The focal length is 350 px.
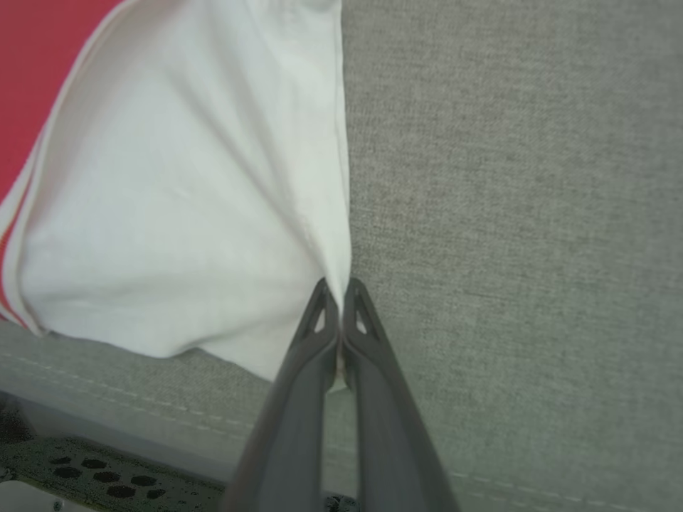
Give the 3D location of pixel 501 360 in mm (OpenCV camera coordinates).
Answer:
(52, 34, 115)

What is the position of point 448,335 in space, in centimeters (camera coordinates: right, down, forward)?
(3.5, 2.6, 11.6)

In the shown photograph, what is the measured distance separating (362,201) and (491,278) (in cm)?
4.9

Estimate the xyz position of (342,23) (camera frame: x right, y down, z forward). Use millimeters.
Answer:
(0, -80, 119)

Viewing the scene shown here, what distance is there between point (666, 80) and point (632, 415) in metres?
0.109

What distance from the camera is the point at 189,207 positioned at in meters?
0.114

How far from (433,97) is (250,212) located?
0.072 metres

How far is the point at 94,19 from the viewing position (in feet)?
0.385

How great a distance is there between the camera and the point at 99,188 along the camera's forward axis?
0.117 meters

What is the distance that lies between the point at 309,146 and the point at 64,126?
8.9 centimetres

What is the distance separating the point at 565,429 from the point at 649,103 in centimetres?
10.9

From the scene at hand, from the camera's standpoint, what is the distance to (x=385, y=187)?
0.387 ft

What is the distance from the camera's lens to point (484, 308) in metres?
0.116

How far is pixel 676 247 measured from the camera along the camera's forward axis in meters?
0.113

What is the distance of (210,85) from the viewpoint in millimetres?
114

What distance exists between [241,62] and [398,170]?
63 millimetres

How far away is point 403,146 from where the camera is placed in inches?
4.63

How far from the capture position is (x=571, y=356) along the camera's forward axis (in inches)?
4.48
